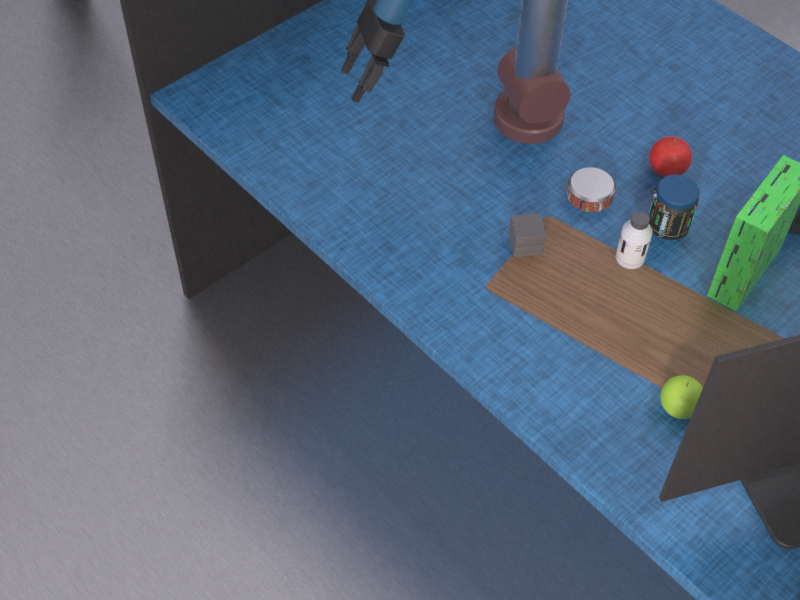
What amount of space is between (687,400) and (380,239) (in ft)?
1.974

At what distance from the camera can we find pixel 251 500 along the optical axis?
2.462m

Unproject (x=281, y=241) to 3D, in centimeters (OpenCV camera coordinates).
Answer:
(-29.3, -14.5, 289.2)

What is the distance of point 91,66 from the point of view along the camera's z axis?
10.722 ft

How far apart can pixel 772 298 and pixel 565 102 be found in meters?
0.515

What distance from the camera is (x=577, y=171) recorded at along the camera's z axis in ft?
6.934

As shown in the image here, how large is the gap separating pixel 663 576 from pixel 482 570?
1.203ft

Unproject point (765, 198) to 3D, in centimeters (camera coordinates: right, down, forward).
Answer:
(57.8, -16.0, 185.0)

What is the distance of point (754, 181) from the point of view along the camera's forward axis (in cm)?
215.3

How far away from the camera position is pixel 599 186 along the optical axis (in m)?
2.092

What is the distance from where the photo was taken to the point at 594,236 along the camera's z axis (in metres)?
2.067

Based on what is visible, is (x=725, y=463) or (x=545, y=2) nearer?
(x=725, y=463)

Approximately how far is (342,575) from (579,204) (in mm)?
891

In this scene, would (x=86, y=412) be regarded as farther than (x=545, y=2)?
Yes

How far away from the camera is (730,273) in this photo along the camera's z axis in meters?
1.918

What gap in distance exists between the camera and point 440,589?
2.348 meters

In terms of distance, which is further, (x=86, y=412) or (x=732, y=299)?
(x=86, y=412)

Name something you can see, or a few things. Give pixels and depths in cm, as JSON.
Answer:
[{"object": "box", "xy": [757, 234], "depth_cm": 182.4}, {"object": "bottle", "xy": [634, 241], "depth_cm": 196.5}]
